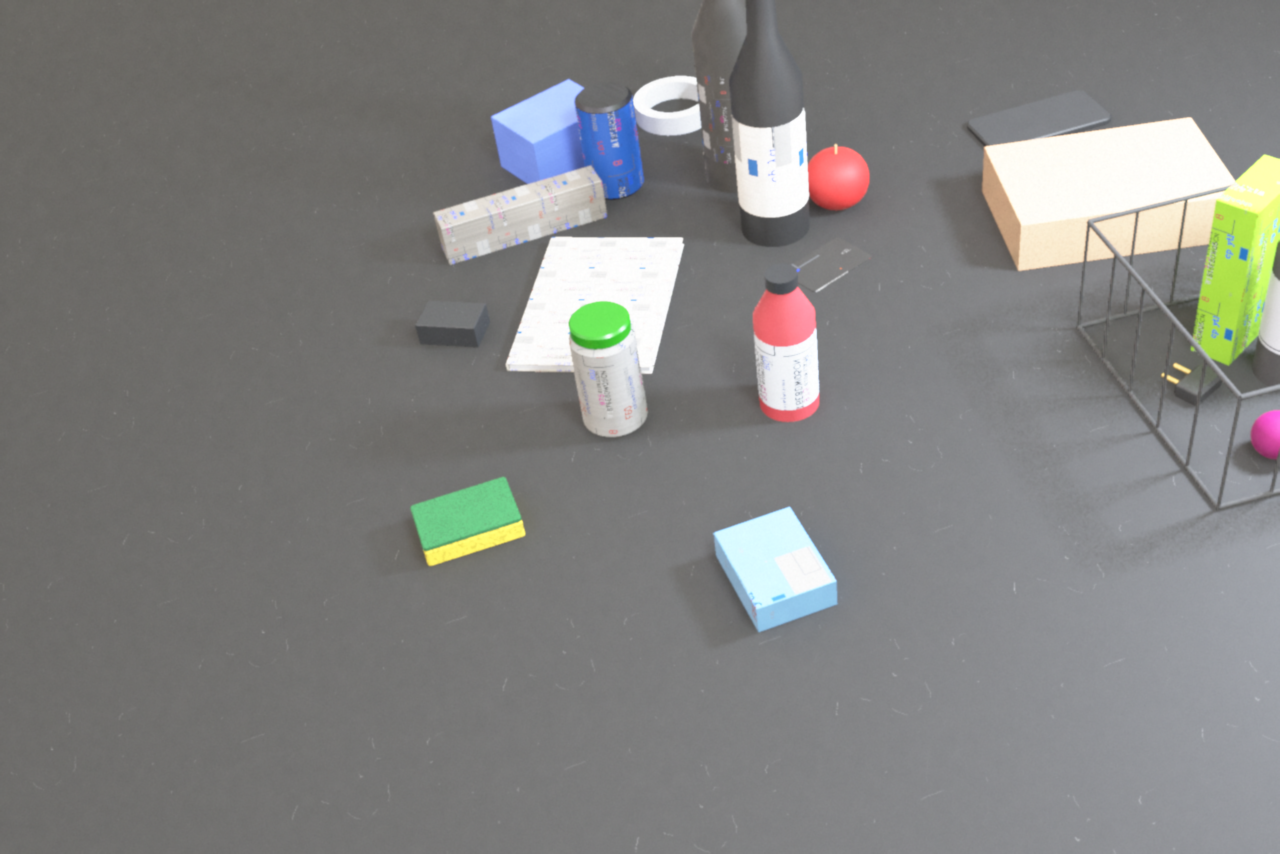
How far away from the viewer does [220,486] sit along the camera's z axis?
1.455 meters

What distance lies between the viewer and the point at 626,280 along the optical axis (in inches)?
63.40

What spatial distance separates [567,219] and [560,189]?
0.123 ft

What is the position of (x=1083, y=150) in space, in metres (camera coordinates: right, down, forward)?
(0.476, -0.297, 1.604)

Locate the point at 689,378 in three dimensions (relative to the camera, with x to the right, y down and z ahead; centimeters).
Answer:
(4.9, -4.8, 149.2)

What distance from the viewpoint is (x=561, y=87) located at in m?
1.815

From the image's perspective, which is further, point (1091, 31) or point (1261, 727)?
point (1091, 31)

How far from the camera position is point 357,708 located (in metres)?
1.232

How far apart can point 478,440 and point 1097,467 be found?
58.1 centimetres

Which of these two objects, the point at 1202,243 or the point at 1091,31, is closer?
the point at 1202,243

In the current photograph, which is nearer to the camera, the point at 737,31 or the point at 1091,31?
the point at 737,31

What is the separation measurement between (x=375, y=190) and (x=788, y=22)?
0.614 meters

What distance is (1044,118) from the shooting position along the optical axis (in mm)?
1752

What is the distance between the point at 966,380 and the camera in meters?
1.442

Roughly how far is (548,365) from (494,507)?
0.222m

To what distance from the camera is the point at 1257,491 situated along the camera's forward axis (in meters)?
1.292

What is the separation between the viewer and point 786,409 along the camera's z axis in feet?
4.651
